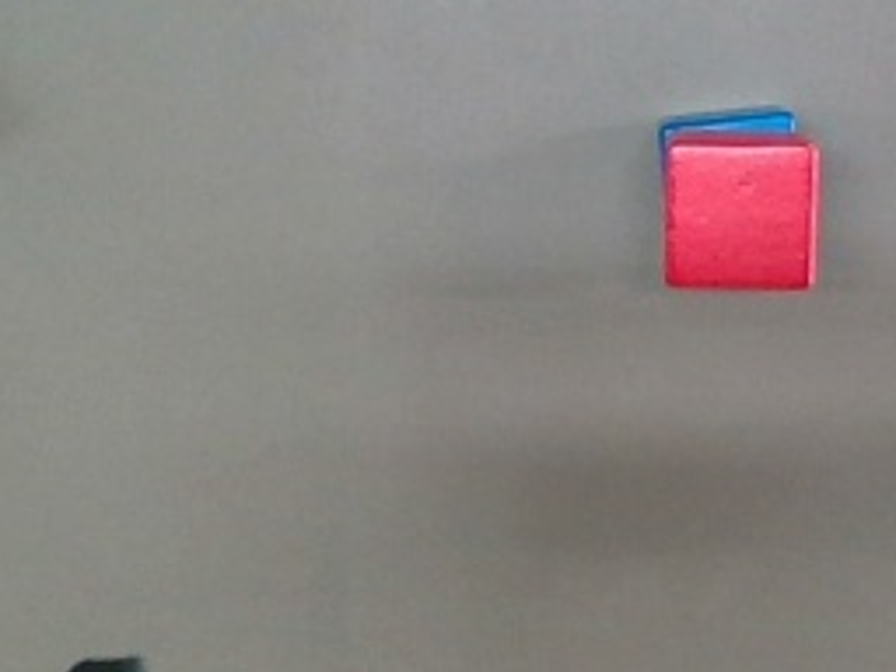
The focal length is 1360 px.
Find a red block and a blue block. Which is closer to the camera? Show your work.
Red block: at (736, 190), depth ~ 44.5 cm
Blue block: at (747, 120), depth ~ 49.4 cm
Depths: 44.5 < 49.4
Closer: red block
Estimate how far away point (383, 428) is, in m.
0.557
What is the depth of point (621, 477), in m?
0.559
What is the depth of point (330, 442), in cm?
55.8
